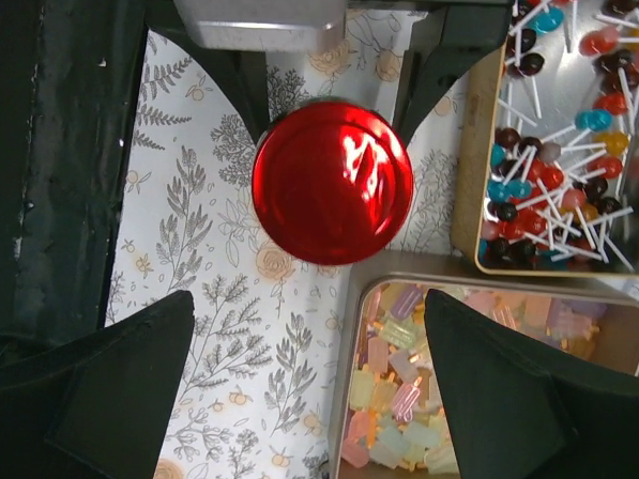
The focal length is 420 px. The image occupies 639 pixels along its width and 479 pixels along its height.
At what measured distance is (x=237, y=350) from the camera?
32.3 cm

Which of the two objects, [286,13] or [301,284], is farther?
[301,284]

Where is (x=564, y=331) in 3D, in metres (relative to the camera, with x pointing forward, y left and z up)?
(0.304, -0.178, -0.067)

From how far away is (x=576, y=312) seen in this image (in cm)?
29.8

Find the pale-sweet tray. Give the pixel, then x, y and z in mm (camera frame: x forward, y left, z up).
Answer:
(347,359), at (285, -19, -82)

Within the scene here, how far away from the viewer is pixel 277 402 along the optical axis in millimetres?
335

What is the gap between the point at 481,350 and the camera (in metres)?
0.101

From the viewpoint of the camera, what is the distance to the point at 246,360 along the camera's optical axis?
0.325m

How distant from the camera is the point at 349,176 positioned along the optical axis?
159mm

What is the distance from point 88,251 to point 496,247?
0.293m

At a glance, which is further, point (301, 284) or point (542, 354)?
point (301, 284)

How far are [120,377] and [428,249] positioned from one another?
0.247 m

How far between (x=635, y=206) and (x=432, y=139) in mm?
144

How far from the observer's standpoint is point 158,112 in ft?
0.916

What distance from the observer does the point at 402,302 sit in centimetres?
30.1

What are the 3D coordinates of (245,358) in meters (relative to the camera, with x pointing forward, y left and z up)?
(0.325, 0.058, -0.093)

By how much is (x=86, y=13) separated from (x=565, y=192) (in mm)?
332

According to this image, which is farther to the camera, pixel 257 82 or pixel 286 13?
pixel 257 82
